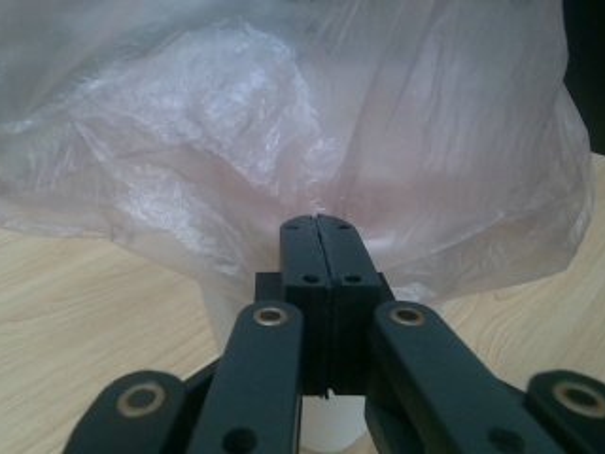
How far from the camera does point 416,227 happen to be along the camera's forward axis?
0.436ft

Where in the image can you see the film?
[250,142]

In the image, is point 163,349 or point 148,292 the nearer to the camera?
point 163,349

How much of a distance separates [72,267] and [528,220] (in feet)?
1.065

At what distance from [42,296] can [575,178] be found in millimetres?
338

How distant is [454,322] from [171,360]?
0.194 metres

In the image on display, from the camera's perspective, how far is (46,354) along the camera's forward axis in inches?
10.20

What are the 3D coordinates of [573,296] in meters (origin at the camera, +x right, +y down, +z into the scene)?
(0.202, 0.052, 0.320)

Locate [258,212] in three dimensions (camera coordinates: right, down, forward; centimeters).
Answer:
(-1.4, -0.4, 12.7)

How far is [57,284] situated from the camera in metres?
0.309

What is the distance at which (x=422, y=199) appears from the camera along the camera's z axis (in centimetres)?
13.6

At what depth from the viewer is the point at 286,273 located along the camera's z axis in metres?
0.083

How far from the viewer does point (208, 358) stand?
0.263m

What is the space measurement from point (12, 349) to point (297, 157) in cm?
25.7

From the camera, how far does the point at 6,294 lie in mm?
299

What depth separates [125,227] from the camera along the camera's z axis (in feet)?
0.408

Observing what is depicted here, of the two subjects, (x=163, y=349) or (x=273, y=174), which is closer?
(x=273, y=174)

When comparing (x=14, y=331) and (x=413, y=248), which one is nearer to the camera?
(x=413, y=248)
